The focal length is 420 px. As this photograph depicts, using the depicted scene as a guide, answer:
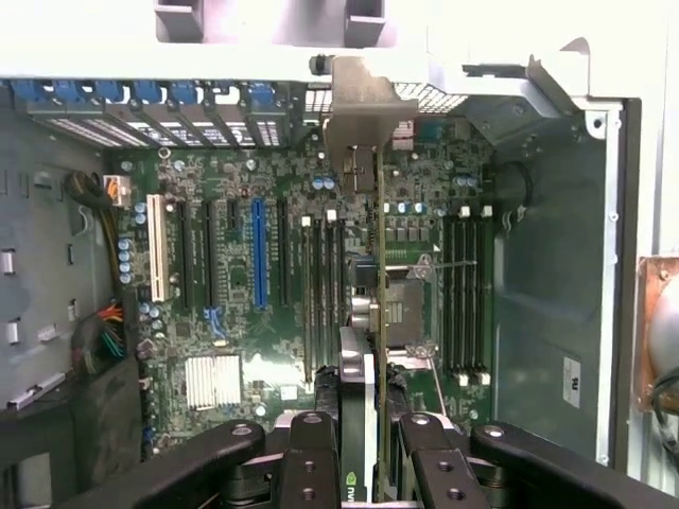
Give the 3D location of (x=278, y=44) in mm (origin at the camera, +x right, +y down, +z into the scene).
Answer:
(-52, -187, 360)

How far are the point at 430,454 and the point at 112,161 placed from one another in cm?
34.3

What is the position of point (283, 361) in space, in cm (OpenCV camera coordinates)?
(-4.8, 8.9, 36.3)

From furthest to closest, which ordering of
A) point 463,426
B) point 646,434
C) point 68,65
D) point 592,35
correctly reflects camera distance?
1. point 646,434
2. point 463,426
3. point 592,35
4. point 68,65

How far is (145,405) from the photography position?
1.162ft

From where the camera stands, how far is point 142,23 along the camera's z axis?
1.148ft

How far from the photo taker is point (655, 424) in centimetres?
43.5

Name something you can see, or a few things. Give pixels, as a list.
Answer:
- gpu [378, 308]

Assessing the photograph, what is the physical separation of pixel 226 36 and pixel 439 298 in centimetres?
29.4

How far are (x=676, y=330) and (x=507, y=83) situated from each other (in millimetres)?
321

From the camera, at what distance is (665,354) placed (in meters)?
0.399

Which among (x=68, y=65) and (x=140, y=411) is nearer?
(x=68, y=65)

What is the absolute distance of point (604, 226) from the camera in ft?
0.745

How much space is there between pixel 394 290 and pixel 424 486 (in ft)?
0.958

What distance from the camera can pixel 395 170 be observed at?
36.0 cm

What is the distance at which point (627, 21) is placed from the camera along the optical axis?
15.54 inches

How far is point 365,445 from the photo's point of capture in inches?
4.96

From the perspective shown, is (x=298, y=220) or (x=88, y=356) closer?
(x=88, y=356)
